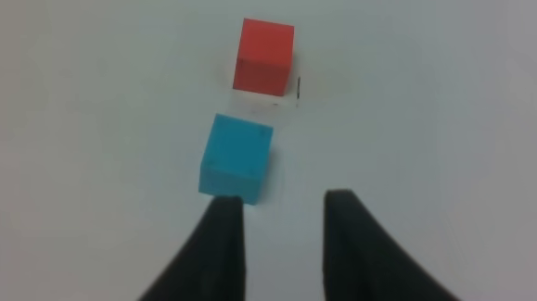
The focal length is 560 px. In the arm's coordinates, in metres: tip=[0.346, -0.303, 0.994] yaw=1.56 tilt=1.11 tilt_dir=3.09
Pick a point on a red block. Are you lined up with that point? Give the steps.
Red block: at (264, 56)
Going straight down, the gripper lands: below the picture
Gap right in the picture: about 0.027 m
Gap up in the picture: about 0.222 m
Picture right, in the arm's axes = (cos(yaw), sin(yaw)) = (cos(1.56), sin(1.56)) = (0.011, 1.000)
Picture up, in the arm's axes = (-sin(yaw), cos(yaw)) = (-1.000, 0.011)
Move = gap right * picture right + gap up * picture up = 0.027 * (0.011, 1.000) + 0.222 * (-1.000, 0.011) = (-0.222, 0.029) m
Goal = tip + move = (0.346, -0.303) + (-0.222, 0.029) = (0.124, -0.274) m
Length of the move = sqrt((-0.222)^2 + 0.029^2) = 0.224 m
Lined up (within 0.02 m)? 0.224 >= 0.02, so no
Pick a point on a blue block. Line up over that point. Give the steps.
Blue block: at (236, 157)
Going straight down, the gripper lands: below the picture
Gap right in the picture: about 0.006 m
Gap up in the picture: about 0.142 m
Picture right, in the arm's axes = (cos(yaw), sin(yaw)) = (cos(1.56), sin(1.56)) = (0.011, 1.000)
Picture up, in the arm's axes = (-sin(yaw), cos(yaw)) = (-1.000, 0.011)
Move = gap right * picture right + gap up * picture up = 0.006 * (0.011, 1.000) + 0.142 * (-1.000, 0.011) = (-0.142, 0.008) m
Goal = tip + move = (0.346, -0.303) + (-0.142, 0.008) = (0.204, -0.295) m
Length of the move = sqrt((-0.142)^2 + 0.008^2) = 0.142 m
Already lined up (within 0.02 m)? 0.142 >= 0.02, so no
